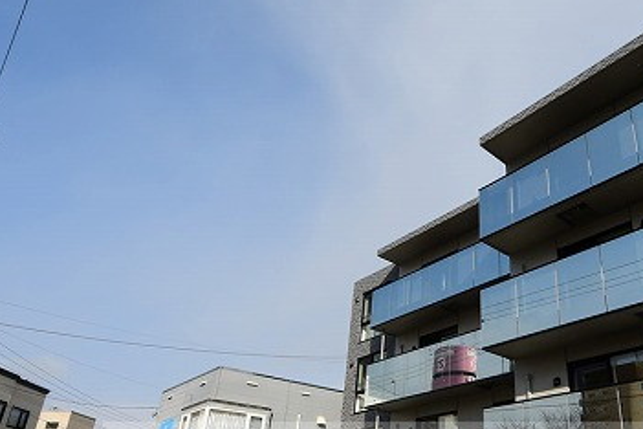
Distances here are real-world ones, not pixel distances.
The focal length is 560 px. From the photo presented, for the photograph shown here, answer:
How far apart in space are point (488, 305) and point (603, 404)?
15.8 ft

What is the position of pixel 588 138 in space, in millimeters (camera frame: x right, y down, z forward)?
(6548, -1879, 12896)

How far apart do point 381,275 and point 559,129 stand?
1098cm

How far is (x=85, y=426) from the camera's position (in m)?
63.1

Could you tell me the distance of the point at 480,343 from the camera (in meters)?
13.8

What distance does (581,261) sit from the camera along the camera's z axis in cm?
1175

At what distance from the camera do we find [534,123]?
15453mm

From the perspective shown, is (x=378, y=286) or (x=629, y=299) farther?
(x=378, y=286)

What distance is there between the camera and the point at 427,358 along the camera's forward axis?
17041mm

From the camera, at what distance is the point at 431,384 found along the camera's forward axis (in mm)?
16414

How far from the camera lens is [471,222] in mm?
19195

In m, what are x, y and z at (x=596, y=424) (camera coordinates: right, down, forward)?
(5.07, 3.88, 9.16)

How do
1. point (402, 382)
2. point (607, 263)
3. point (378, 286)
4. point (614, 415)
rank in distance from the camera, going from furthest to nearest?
1. point (378, 286)
2. point (402, 382)
3. point (607, 263)
4. point (614, 415)

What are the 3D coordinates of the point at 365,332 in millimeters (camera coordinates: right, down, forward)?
(1992, 4954, 23128)

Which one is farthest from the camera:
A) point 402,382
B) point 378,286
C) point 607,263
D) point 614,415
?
point 378,286

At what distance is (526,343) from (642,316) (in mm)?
3008

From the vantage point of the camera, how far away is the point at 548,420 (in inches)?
400

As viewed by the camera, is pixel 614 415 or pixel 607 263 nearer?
pixel 614 415

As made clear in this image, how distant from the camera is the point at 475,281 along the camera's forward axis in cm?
1685

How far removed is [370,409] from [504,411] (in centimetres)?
923

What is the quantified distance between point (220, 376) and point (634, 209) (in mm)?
22318

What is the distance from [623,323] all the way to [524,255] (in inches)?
168
